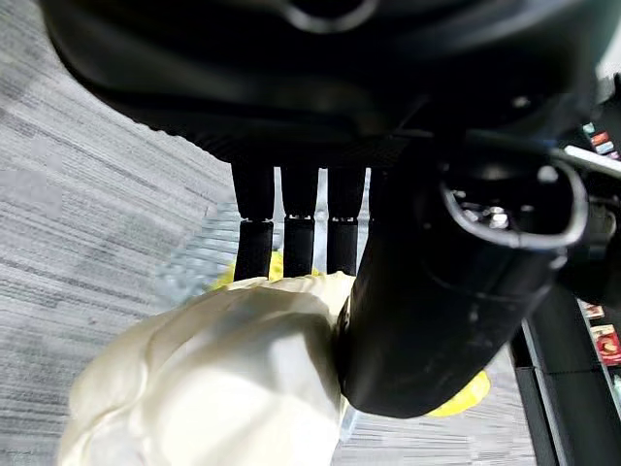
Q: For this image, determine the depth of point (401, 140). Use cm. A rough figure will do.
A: 6cm.
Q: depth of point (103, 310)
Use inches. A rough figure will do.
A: 23in.
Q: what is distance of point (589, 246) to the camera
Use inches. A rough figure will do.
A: 7in.
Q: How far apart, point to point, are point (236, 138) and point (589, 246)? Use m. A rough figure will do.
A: 0.21m.
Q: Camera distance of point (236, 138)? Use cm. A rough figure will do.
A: 7cm.
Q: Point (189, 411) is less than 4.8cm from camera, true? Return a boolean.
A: False
